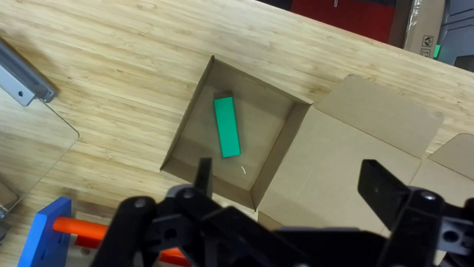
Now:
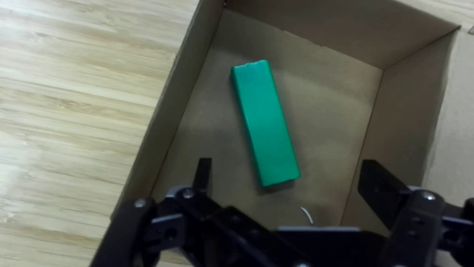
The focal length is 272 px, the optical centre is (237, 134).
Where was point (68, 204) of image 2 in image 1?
[135, 154]
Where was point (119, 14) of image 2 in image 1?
[158, 62]
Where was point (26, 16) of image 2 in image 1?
[111, 60]
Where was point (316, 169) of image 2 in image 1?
[251, 149]
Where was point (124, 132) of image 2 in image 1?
[160, 124]
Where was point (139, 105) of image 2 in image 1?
[167, 111]
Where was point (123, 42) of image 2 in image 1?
[160, 77]
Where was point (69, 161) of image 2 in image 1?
[135, 135]
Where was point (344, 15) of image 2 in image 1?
[268, 85]
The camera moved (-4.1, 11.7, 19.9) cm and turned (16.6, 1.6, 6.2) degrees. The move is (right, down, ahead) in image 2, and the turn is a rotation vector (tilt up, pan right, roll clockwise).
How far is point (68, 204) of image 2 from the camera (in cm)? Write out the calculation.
Match in image 1: (135, 154)
Lens distortion: small
Without the rotation = (135, 154) rotated by (-16.6, -1.6, -6.2) degrees = (126, 251)
Disparity in x = 126 - 68 = 58 px
Pixels from centre = 126 - 237 = -111 px
Depth = (focal length × move right - pixels from centre × move ahead) / disparity = (272 × (-4.1) - (-111) × 19.9) / 58 = (-1115.2 - (-2208.9)) / 58 = 1093.7 / 58 = 18.9 cm
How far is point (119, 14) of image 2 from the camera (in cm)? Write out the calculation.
Match in image 1: (158, 62)
Lens distortion: small
Without the rotation = (158, 62) rotated by (-16.6, -1.6, -6.2) degrees = (149, 151)
Disparity in y = 151 - 14 = 137 px
Pixels from centre = 151 - 134 = 17 px
Depth = (focal length × move down - pixels from centre × move ahead) / disparity = (272 × 11.7 - 17 × 19.9) / 137 = (3182.4 - 338.3) / 137 = 2844.1 / 137 = 20.8 cm
